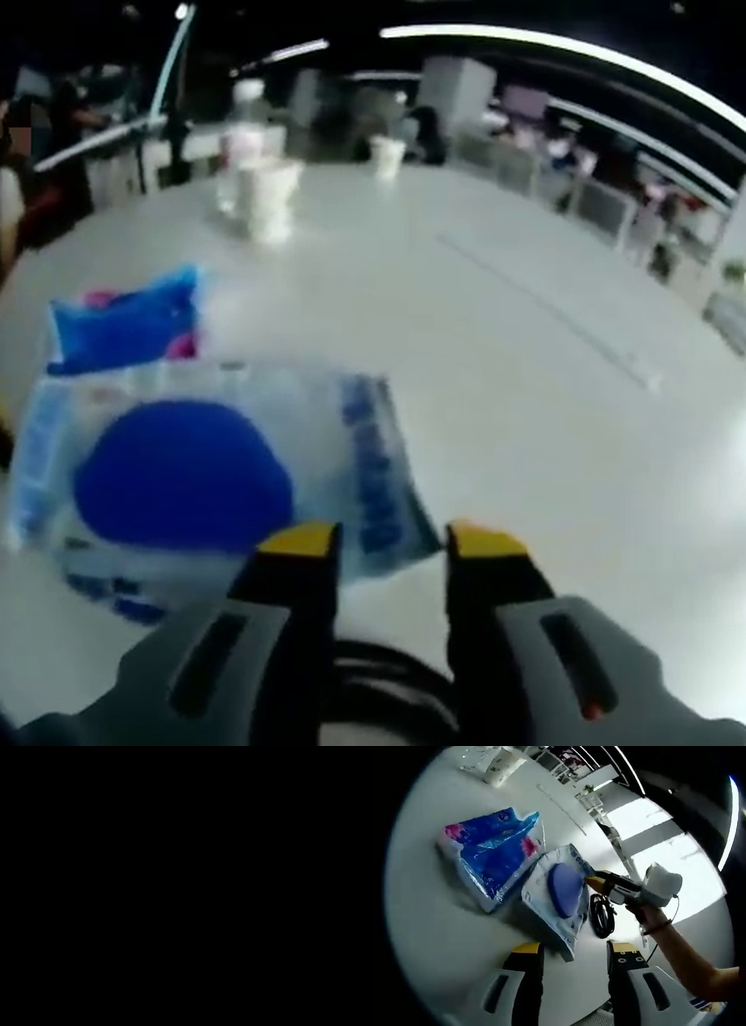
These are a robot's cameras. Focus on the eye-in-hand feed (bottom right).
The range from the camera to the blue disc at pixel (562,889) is 181 millimeters.
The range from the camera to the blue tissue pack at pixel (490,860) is 103 millimeters.
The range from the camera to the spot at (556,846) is 244 millimeters.
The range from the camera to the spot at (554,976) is 125 millimeters.
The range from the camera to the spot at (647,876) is 211 millimeters.
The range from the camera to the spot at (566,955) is 138 millimeters.
